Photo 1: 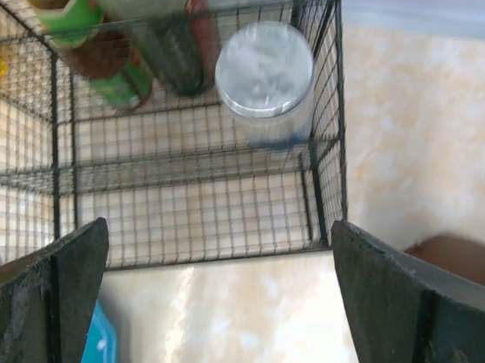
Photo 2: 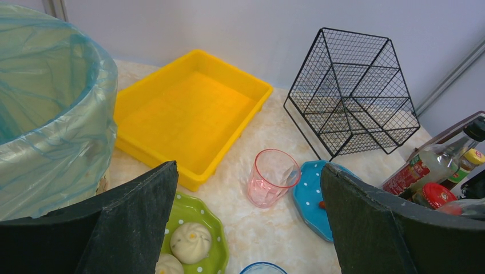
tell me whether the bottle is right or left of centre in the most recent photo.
Right.
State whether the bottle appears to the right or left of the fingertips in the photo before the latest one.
Left.
